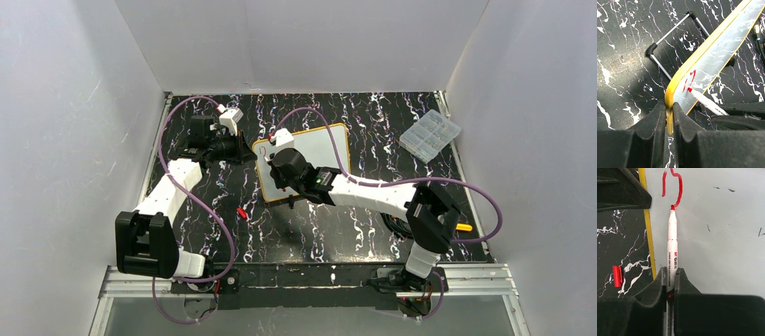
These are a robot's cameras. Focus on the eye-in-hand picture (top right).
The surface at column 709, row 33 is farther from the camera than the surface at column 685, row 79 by 25.2 centimetres.
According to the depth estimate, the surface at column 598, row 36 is 25.0 centimetres from the camera.
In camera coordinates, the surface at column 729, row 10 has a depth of 41.8 centimetres.
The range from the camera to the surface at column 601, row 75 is 25.0 centimetres.
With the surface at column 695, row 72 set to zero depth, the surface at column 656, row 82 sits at 16.2 centimetres.
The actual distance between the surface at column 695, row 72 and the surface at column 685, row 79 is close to 1.7 centimetres.
